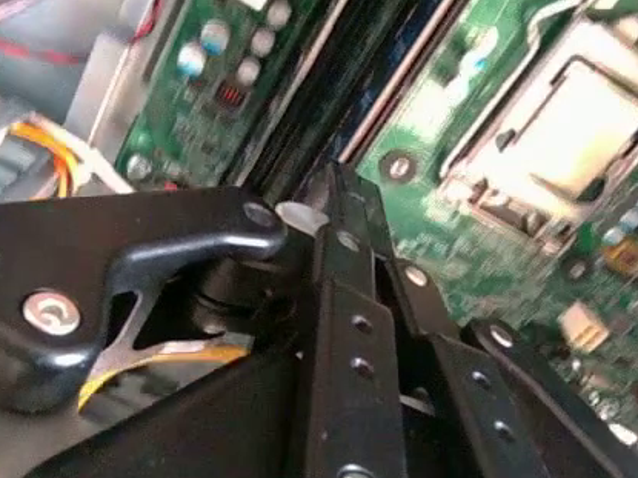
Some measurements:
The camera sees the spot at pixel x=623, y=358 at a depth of 0.236 m.
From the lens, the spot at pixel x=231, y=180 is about 0.192 m away.
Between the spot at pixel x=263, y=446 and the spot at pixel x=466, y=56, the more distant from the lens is the spot at pixel x=466, y=56.
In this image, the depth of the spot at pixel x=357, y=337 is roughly 0.092 m.
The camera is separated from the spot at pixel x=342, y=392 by 0.079 m.
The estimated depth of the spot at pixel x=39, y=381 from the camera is 0.068 m.
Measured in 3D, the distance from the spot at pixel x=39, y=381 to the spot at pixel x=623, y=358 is 0.226 m.
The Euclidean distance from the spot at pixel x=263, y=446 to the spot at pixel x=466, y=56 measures 0.140 m.
